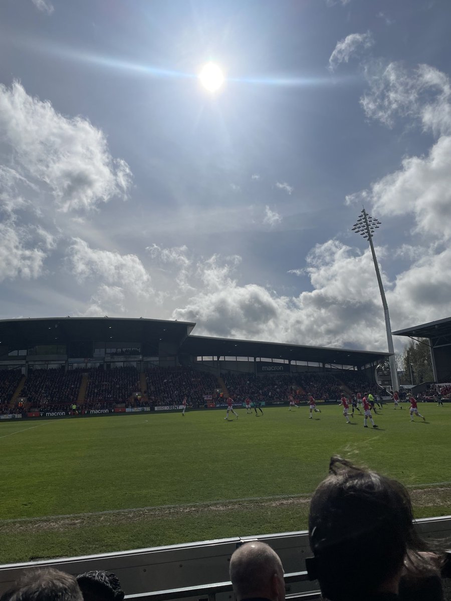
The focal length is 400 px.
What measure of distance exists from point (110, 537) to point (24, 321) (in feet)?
146

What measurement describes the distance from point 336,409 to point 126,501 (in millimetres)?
29500

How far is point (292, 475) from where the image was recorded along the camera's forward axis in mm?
9500

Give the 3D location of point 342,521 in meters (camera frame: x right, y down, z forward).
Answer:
(0.37, 0.69, 1.25)

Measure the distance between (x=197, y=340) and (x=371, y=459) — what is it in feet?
138

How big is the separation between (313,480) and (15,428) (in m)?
25.0

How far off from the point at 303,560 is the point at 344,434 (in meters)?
14.6

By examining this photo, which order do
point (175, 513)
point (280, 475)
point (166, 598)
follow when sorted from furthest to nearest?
point (280, 475)
point (175, 513)
point (166, 598)

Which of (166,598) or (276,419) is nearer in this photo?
(166,598)

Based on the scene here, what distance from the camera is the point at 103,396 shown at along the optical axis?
4972 cm

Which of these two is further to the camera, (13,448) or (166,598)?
(13,448)

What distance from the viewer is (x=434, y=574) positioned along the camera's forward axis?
4.89 ft

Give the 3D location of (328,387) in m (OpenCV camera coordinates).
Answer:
(14.50, 12.18, 55.88)

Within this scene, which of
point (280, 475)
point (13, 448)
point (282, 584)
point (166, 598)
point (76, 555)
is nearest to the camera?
point (282, 584)

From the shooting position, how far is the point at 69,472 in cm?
1091

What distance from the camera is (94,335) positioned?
177 ft

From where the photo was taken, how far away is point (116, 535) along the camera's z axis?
6012 millimetres

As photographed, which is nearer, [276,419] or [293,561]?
[293,561]

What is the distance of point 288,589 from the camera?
2.95 m

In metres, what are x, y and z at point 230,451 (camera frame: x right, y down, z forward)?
(0.18, 5.12, 13.51)

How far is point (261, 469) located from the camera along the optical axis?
33.8ft

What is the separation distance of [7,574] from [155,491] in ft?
18.4

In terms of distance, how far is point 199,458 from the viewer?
12305 millimetres
